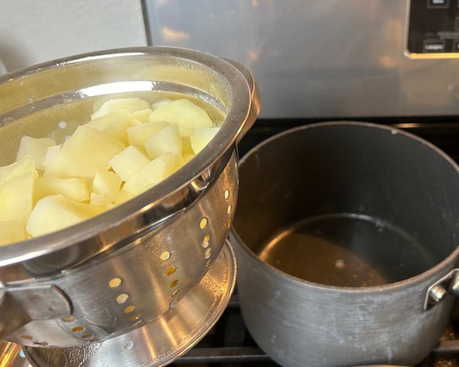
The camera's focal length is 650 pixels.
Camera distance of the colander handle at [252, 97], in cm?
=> 61.2 centimetres
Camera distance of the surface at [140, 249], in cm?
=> 51.4 centimetres
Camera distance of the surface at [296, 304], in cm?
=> 70.7 centimetres
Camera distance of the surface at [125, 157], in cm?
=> 61.7 centimetres
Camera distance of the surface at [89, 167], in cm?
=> 62.0 centimetres
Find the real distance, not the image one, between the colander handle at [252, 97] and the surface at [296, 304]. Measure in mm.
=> 238 millimetres
